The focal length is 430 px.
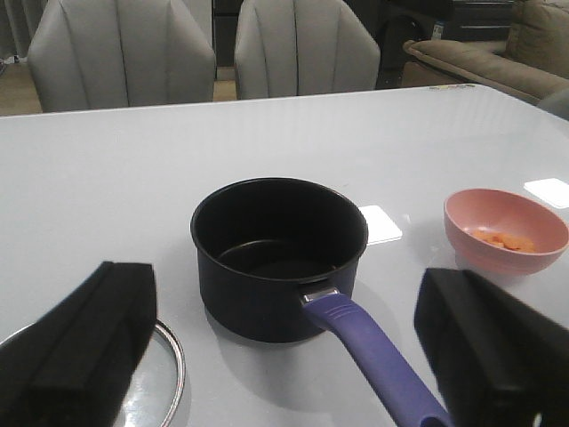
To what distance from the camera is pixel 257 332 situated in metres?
0.392

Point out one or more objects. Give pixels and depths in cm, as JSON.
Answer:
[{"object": "purple-blue handle", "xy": [373, 357], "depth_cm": 28.2}, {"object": "lid", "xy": [165, 374], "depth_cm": 37.3}]

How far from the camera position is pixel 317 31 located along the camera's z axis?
138.7 centimetres

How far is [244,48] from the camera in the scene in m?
1.255

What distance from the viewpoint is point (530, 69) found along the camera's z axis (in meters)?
1.455

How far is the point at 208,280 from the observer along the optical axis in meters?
0.396

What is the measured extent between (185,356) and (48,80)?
3.244ft

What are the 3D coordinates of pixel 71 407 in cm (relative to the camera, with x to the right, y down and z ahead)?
(-3.3, 3.3, 6.8)

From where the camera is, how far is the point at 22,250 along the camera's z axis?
497mm

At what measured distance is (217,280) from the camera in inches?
14.99

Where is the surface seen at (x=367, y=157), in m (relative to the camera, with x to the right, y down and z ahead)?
(0.142, -0.063, 0.752)

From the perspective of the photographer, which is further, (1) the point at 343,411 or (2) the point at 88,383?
(1) the point at 343,411

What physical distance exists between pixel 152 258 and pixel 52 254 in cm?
11.0

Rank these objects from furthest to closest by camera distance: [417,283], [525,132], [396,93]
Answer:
[396,93], [525,132], [417,283]

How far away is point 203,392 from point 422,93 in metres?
0.911

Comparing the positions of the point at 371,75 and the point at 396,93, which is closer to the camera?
the point at 396,93

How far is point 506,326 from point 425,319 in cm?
2.1

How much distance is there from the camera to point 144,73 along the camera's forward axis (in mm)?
1284
